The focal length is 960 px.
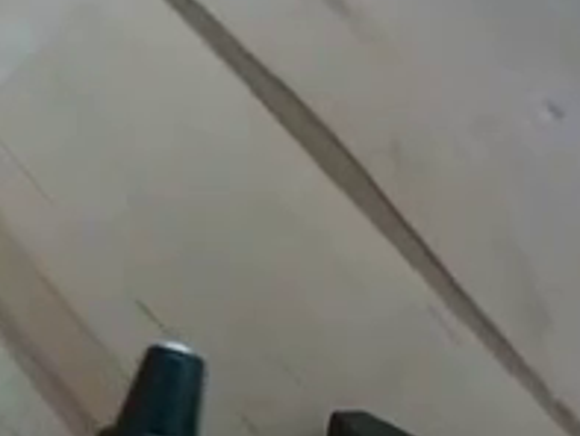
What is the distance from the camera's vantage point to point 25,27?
4.69 inches

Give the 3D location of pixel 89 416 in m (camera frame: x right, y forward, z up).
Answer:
(-0.024, 0.113, -0.024)

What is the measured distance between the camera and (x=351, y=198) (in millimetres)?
116

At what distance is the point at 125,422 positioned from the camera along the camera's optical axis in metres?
0.095

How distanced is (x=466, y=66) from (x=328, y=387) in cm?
4.0

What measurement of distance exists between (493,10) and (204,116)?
0.035 metres

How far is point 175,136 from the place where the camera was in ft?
0.384

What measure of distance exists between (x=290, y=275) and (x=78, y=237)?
26 mm

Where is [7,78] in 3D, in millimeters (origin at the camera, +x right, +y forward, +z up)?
(-36, 118, 18)

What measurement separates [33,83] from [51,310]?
0.029 metres

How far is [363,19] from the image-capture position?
0.118 meters

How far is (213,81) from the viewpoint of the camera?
0.386 ft

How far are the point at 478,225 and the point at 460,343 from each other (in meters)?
0.013

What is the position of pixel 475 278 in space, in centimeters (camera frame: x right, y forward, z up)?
(2.0, 11.5, -0.7)

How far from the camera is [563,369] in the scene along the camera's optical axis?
0.371 ft

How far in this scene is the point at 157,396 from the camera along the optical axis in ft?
0.315

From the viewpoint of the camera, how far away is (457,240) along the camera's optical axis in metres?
0.115
